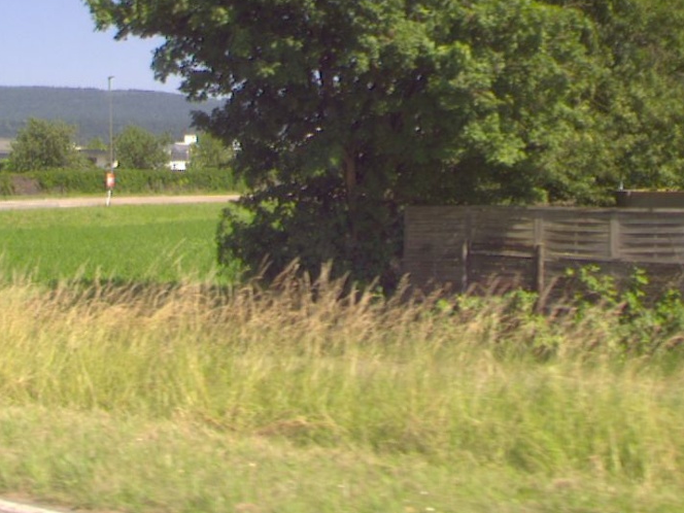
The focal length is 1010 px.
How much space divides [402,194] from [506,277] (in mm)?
1984

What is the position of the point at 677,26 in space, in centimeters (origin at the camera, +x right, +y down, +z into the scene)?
(635, -424, 1983)

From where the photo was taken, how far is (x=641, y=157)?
777 inches

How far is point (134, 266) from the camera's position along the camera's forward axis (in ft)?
84.1

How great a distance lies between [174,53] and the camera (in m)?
13.1

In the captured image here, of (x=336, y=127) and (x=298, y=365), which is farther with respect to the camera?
(x=336, y=127)

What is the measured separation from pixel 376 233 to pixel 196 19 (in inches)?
189

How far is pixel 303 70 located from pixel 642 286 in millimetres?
5214

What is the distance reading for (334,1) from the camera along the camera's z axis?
11619 mm

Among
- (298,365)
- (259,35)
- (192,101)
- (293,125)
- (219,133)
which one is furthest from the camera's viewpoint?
(219,133)

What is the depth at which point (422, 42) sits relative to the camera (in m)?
12.2

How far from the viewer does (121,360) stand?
345 inches

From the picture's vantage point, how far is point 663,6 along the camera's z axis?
2031 centimetres

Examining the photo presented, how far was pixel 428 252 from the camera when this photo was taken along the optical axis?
49.0 feet

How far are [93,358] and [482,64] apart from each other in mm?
6517

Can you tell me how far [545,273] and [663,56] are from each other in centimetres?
955

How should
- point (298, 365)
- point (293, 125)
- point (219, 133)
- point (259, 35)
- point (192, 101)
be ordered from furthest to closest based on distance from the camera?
point (219, 133) > point (293, 125) > point (192, 101) > point (259, 35) > point (298, 365)

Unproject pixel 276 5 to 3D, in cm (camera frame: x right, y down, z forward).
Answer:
(-77, -278, 1151)

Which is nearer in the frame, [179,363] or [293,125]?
[179,363]

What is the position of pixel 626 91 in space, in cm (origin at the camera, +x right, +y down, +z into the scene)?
(516, -292, 1895)

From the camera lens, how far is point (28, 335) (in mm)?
9254

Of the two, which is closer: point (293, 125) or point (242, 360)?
point (242, 360)

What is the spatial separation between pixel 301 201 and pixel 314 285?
125 cm
